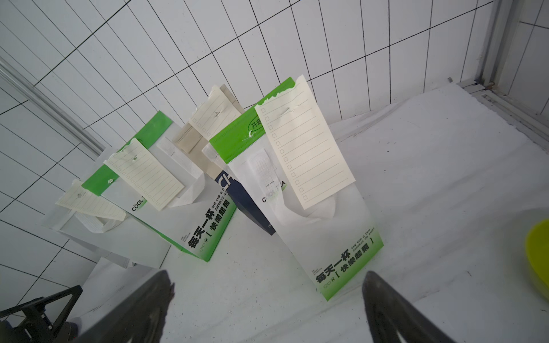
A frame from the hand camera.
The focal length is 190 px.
Q1. In gripper coordinates, how is the notched receipt located at (216, 113) offset from the fingertips? Use centimeters.
A1. Left: 8.4 centimeters, then up: 2.7 centimeters, then forward: 25.4 centimeters

Q2. How far are the pincers' tips from the lined receipt located at (315, 167)? Use centimeters.
A2. 16.3 centimeters

